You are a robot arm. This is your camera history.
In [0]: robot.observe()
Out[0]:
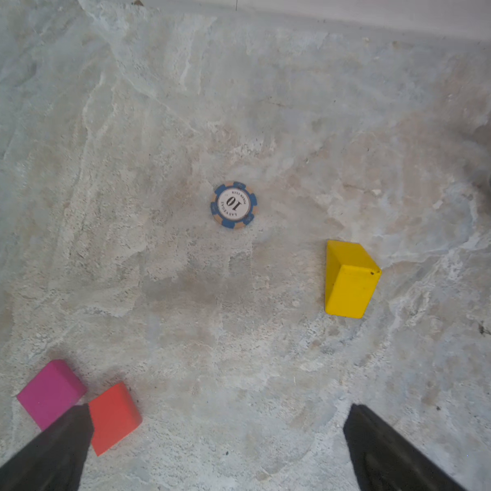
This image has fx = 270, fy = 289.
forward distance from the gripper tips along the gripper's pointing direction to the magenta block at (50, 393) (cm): 7
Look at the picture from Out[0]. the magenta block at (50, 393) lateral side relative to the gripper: left
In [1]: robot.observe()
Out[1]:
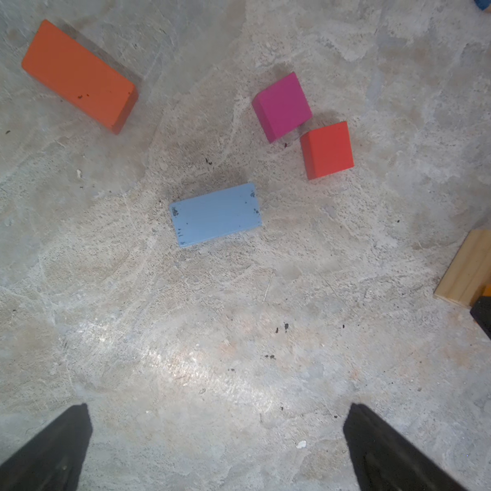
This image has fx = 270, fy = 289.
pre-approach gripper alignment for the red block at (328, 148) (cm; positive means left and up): [-8, 7]
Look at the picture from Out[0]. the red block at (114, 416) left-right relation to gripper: left
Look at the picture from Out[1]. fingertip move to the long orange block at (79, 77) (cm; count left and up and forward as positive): [8, 11, 14]
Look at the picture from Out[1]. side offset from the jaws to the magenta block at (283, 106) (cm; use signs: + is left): -5
